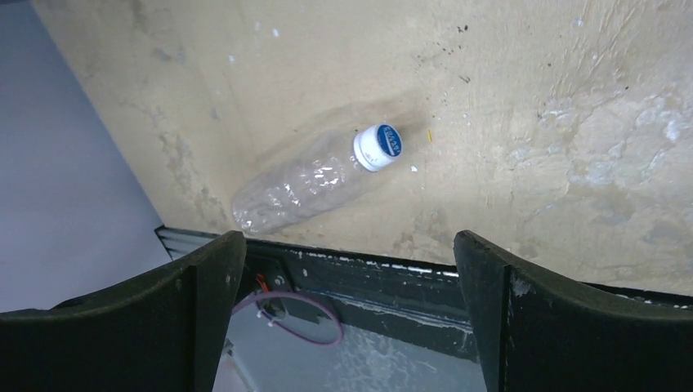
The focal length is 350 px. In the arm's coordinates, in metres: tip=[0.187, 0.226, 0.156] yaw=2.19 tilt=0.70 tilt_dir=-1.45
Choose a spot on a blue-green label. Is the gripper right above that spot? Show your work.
Blue-green label: at (388, 136)
Spot straight below the gripper: (472, 132)
Offset right in the image ≈ -0.048 m
Offset up in the image ≈ -0.005 m
Image right, in the arm's axes = (cos(yaw), sin(yaw)) = (cos(2.19), sin(2.19)) = (-0.580, 0.814)
Image up, in the arm's axes = (-sin(yaw), cos(yaw)) = (-0.814, -0.580)
Move = offset right × image right + offset up × image up = -0.048 × (-0.580, 0.814) + (-0.005) × (-0.814, -0.580) = (0.032, -0.036) m
Target = tip + move = (0.187, 0.226) + (0.032, -0.036) = (0.219, 0.190) m
Length of the move = √(0.032² + (-0.036)²) = 0.048 m
Lined up (within 0.02 m)? 0.048 ≥ 0.02, so no
